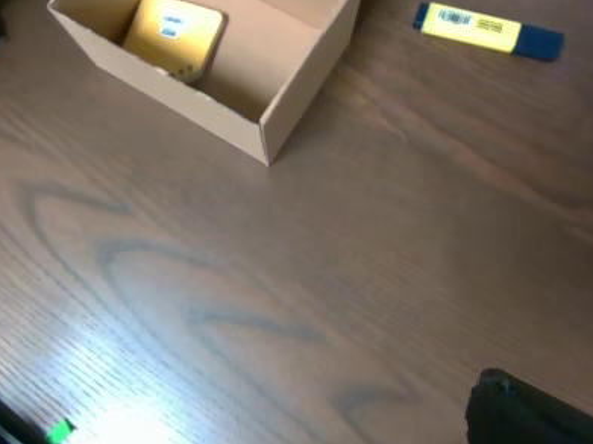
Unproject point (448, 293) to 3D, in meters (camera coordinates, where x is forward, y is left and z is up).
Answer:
(0.414, -0.119, -0.057)

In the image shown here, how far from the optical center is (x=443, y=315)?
411mm

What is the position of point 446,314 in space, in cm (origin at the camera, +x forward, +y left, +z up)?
(41.1, -11.7, -7.4)

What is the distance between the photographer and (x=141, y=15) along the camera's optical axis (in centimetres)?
43.6

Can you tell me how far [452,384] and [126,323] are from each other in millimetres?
269

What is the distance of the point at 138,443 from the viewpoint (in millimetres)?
390

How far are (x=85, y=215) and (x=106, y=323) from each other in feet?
0.322

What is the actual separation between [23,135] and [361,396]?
1.246 feet

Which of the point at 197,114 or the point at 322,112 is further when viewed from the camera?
the point at 322,112

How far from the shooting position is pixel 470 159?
0.431 meters

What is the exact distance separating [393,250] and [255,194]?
124 mm

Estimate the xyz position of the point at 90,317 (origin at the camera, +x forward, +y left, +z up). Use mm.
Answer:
(407, 179, -83)

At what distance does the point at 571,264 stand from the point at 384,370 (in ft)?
0.551

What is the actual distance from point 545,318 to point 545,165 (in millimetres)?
123

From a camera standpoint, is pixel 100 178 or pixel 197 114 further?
pixel 100 178

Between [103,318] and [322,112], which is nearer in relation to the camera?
[103,318]

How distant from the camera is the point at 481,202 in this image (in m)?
0.426

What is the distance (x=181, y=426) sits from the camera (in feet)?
1.291

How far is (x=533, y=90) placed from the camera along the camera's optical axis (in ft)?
1.448

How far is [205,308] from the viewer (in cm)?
40.9

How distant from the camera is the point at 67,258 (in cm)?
41.5
